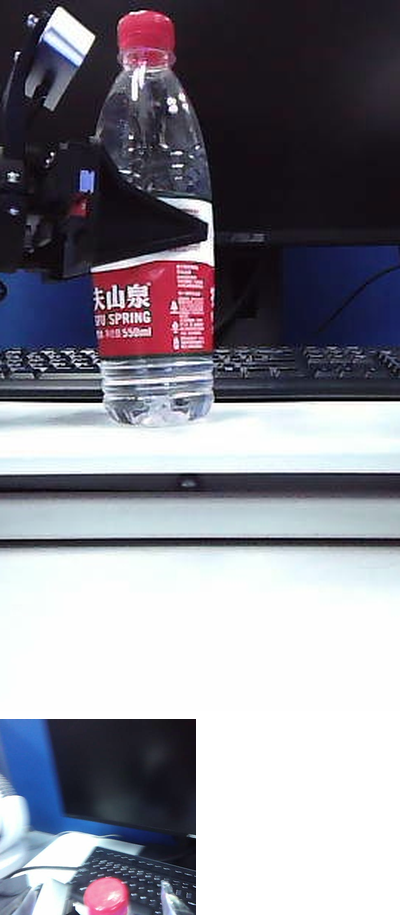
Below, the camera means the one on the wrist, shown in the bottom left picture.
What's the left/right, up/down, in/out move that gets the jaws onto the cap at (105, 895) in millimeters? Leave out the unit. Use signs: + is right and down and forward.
(1, 45, 29)

